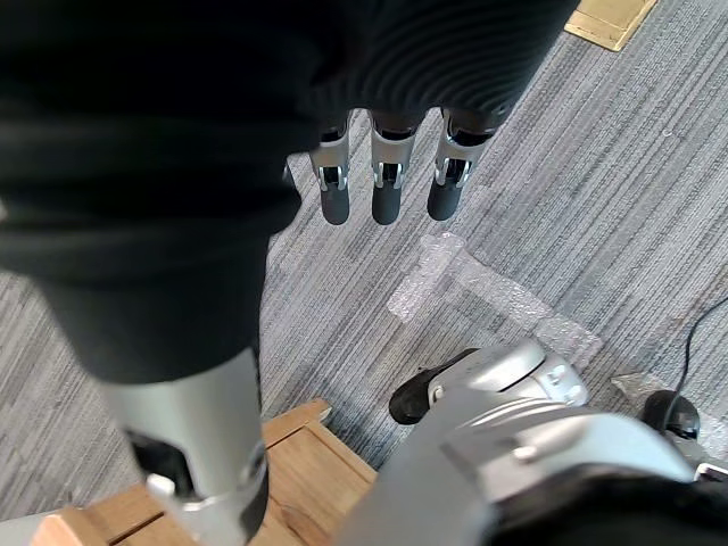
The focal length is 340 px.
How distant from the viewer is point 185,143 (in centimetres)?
4.3

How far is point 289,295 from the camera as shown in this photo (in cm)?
71.5

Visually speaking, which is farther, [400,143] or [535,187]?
[535,187]

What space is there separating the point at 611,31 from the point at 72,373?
51.82 inches

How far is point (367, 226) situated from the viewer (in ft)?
2.23

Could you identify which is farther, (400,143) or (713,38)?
(713,38)

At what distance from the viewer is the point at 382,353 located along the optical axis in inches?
26.21

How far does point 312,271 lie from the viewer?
705mm

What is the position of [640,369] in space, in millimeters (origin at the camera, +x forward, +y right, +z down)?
(561, 470, 136)

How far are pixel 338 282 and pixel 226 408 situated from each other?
627 millimetres

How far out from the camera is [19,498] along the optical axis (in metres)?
0.86

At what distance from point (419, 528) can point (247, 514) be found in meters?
0.09

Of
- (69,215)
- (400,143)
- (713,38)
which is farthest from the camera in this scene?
(713,38)

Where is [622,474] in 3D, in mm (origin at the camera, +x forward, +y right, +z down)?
(128, 101, 71)

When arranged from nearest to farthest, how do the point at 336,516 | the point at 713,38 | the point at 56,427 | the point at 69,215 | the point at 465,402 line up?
the point at 69,215
the point at 465,402
the point at 336,516
the point at 713,38
the point at 56,427

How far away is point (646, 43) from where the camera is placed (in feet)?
1.87

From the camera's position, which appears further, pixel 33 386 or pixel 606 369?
pixel 33 386

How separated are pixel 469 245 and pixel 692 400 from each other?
43.0 cm

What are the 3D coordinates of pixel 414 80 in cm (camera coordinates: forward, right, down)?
(6.8, 1.2, -4.1)

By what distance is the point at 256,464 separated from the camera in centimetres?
7.4

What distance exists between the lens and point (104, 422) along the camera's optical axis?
0.80m

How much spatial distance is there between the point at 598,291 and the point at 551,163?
23.6cm

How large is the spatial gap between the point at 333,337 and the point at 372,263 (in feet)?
0.55
